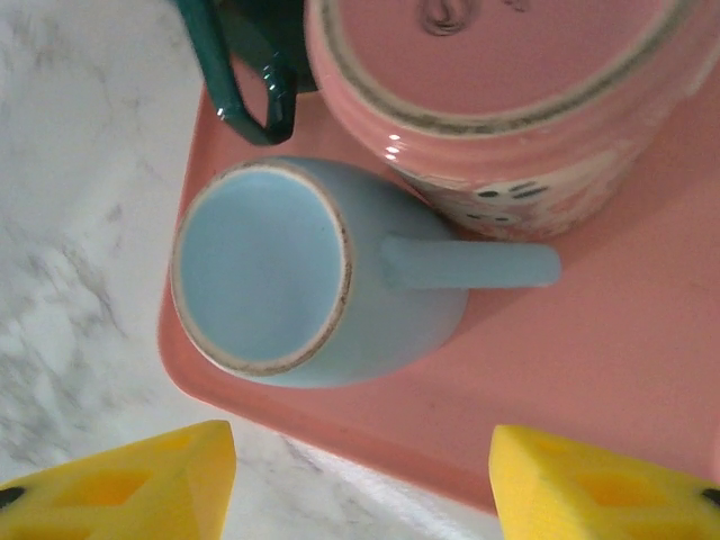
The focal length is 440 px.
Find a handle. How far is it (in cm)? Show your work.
Location: (416, 263)
Opposite edges: (469, 287), (472, 242)
Apparent size = √((472 − 469)² + (287 − 242)²) = 45 px
Actual size ≈ 1.3 cm
Distance = focal length × actual size / apparent size = 440 × 1.3 / 45 = 12.7 cm
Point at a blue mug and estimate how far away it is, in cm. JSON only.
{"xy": [318, 278], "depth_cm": 10.8}
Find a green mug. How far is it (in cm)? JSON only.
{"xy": [263, 30], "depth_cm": 17.0}
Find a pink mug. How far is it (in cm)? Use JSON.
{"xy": [515, 109], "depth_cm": 8.1}
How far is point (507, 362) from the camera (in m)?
0.188
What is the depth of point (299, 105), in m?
0.231
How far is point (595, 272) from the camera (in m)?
0.177
